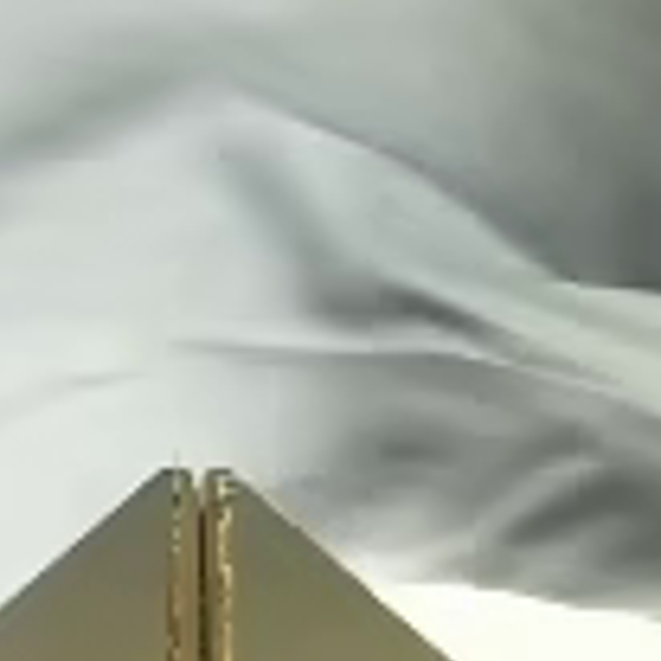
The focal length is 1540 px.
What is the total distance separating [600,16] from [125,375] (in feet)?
0.50

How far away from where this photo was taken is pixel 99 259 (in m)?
0.31

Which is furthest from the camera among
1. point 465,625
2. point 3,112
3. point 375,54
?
point 465,625

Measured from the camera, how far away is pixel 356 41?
338 millimetres

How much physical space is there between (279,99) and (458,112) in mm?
55

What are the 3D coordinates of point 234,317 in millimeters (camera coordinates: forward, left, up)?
(343, 21, 3)

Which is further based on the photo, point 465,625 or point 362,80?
point 465,625

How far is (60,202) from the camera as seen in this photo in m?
0.30

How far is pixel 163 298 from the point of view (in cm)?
32.8

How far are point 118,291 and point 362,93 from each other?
0.240ft

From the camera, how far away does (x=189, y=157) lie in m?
0.32

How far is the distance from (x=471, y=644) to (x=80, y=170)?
198mm

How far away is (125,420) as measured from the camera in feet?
1.08

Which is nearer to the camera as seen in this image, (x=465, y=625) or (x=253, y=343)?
(x=253, y=343)

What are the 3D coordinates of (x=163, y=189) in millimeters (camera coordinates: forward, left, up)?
(319, 35, 29)

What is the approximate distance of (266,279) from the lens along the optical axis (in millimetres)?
346

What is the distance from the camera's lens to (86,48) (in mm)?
292

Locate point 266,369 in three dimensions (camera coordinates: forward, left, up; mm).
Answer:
(354, 15, -9)

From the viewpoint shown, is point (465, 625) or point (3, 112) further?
point (465, 625)

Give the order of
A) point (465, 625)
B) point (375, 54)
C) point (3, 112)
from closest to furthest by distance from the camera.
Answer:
1. point (3, 112)
2. point (375, 54)
3. point (465, 625)

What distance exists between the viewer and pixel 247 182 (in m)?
0.33
